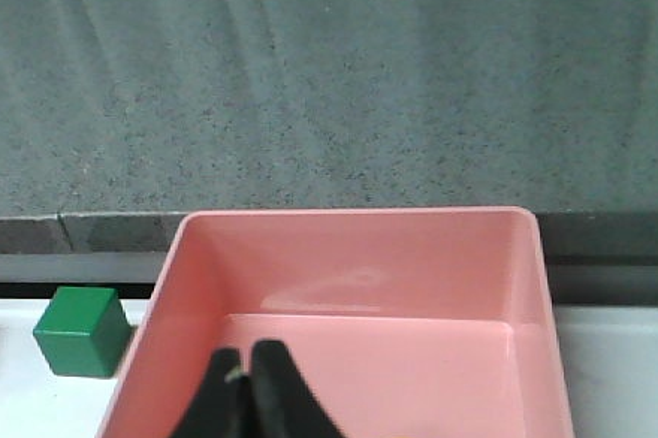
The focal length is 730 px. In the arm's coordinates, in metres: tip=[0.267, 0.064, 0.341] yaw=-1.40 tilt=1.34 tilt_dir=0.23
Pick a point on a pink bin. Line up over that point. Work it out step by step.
Pink bin: at (413, 317)
Going straight down, the gripper lands: below the image
Gap right in the image ~ 0.052 m
Gap up in the image ~ 0.312 m
Image right, in the arm's axes = (cos(yaw), sin(yaw)) = (cos(-1.40), sin(-1.40)) = (0.170, -0.985)
Image up, in the arm's axes = (-sin(yaw), cos(yaw)) = (0.985, 0.170)
Move = gap right * image right + gap up * image up = 0.052 * (0.170, -0.985) + 0.312 * (0.985, 0.170) = (0.316, 0.002) m
Target = tip + move = (0.267, 0.064) + (0.316, 0.002) = (0.583, 0.066) m
Distance to move = sqrt(0.316**2 + 0.002**2) = 0.316 m
Lined up to begin with (within 0.02 m)? 0.316 >= 0.02, so no
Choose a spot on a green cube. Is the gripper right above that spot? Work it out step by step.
Green cube: at (84, 332)
Going straight down, the gripper lands: below the image
Gap right in the image ~ -0.178 m
Gap up in the image ~ 0.302 m
Image right, in the arm's axes = (cos(yaw), sin(yaw)) = (cos(-1.40), sin(-1.40)) = (0.170, -0.985)
Image up, in the arm's axes = (-sin(yaw), cos(yaw)) = (0.985, 0.170)
Move = gap right * image right + gap up * image up = -0.178 * (0.170, -0.985) + 0.302 * (0.985, 0.170) = (0.267, 0.227) m
Target = tip + move = (0.267, 0.064) + (0.267, 0.227) = (0.534, 0.291) m
Distance to move = sqrt(0.267**2 + 0.227**2) = 0.350 m
Lined up (within 0.02 m)? 0.350 >= 0.02, so no
